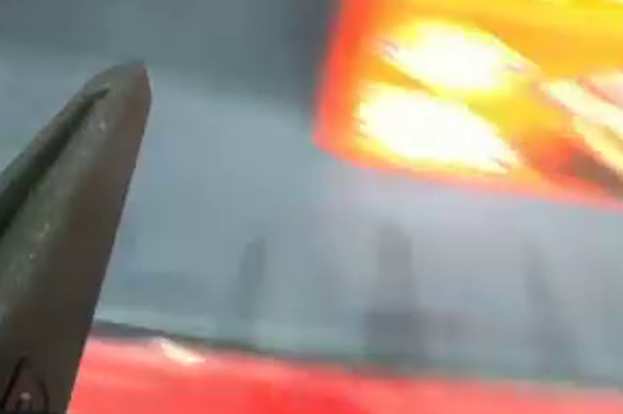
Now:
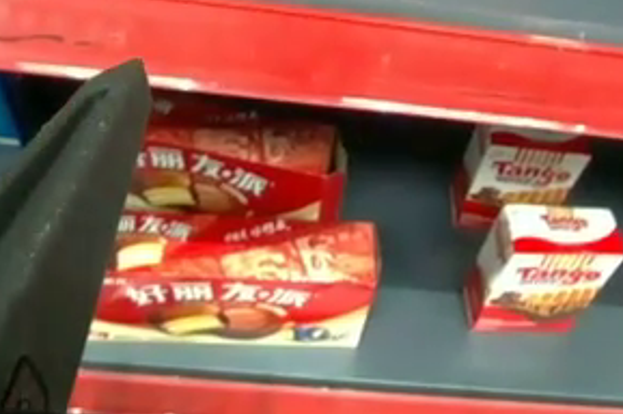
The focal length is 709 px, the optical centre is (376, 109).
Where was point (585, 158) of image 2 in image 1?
out of view
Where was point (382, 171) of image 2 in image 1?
hidden
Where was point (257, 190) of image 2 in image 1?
hidden
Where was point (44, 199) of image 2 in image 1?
on the gripper
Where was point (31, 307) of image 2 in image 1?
on the gripper
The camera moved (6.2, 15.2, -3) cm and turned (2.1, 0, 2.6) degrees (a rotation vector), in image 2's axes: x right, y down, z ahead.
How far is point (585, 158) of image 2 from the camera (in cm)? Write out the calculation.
Same point in image 1: out of view, so can't triangulate
Depth by eye ~ 65.9 cm
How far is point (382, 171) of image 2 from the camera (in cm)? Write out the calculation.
Same point in image 1: hidden, so can't triangulate
Depth by eye ~ 74.7 cm
